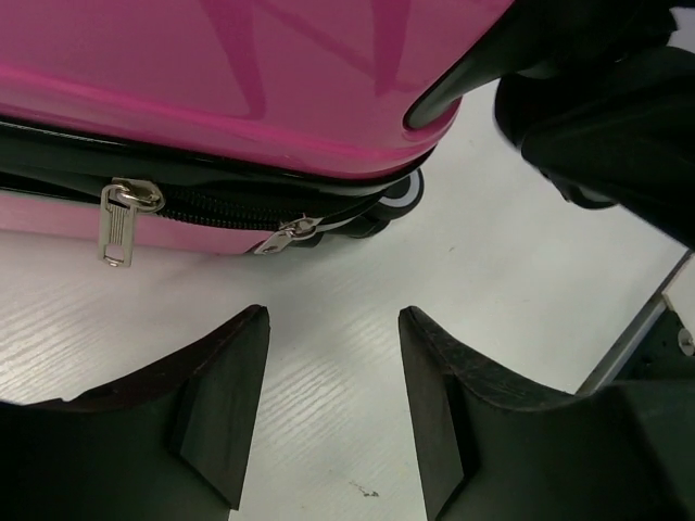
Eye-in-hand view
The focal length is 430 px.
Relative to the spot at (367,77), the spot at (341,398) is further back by 17.5 cm.
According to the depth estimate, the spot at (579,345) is 38.6 cm from the camera.
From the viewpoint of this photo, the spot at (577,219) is 42.7 cm away.
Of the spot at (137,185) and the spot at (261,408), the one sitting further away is the spot at (261,408).
